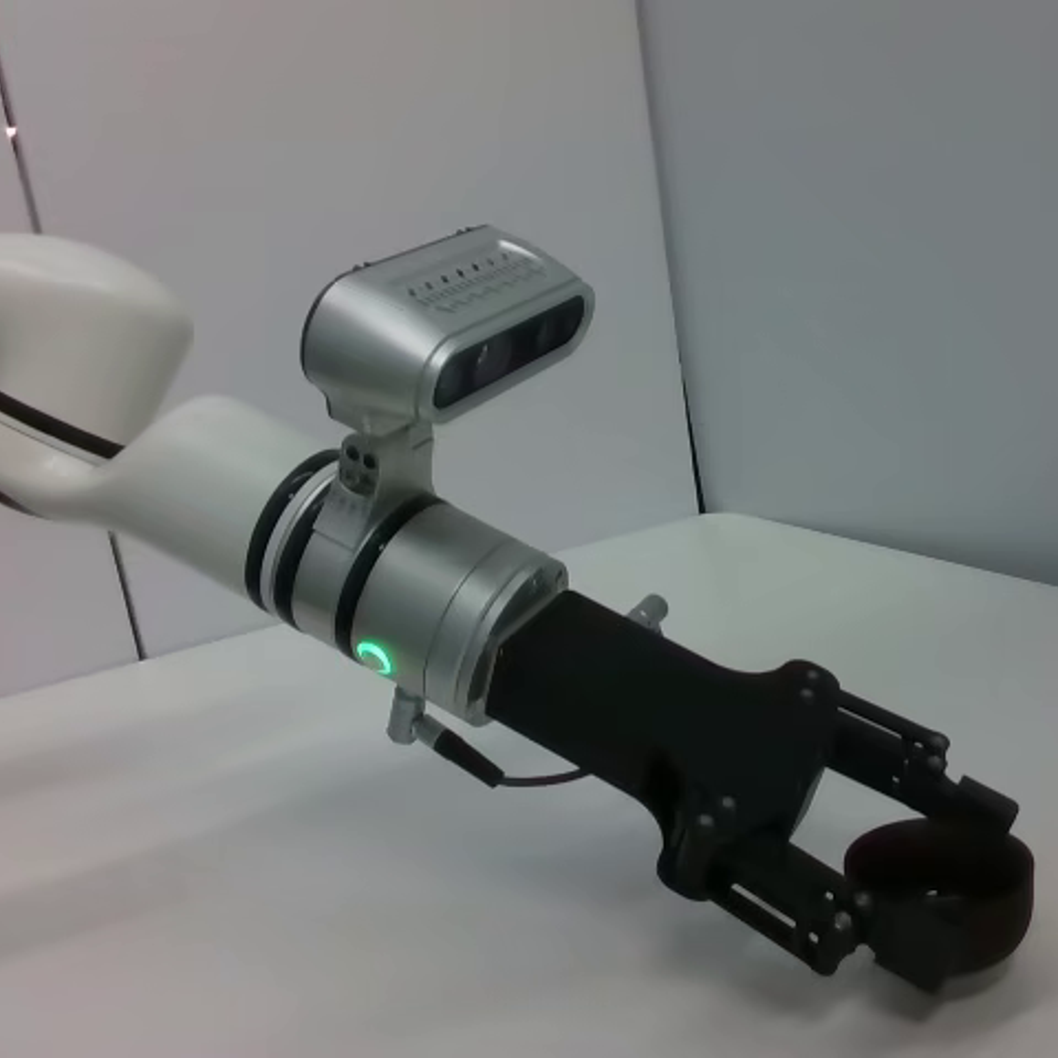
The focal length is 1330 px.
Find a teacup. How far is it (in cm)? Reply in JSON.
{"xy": [953, 909], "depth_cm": 35.8}
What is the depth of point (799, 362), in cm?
87.0
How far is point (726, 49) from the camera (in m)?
0.85
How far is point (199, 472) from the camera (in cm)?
41.0
